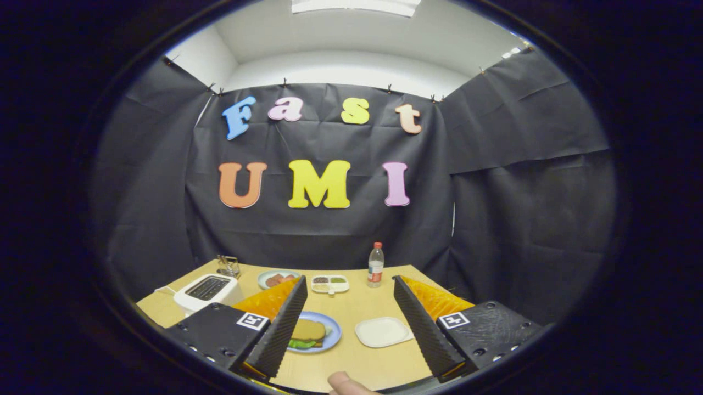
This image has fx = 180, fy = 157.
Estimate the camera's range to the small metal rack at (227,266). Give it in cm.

around 55.7 cm

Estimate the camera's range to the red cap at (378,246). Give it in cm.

around 68.1 cm

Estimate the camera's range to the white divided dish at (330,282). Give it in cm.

around 69.1 cm

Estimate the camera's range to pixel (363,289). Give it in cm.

around 67.1 cm

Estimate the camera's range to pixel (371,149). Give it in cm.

around 109.1 cm

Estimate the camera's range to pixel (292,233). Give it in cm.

around 96.1 cm

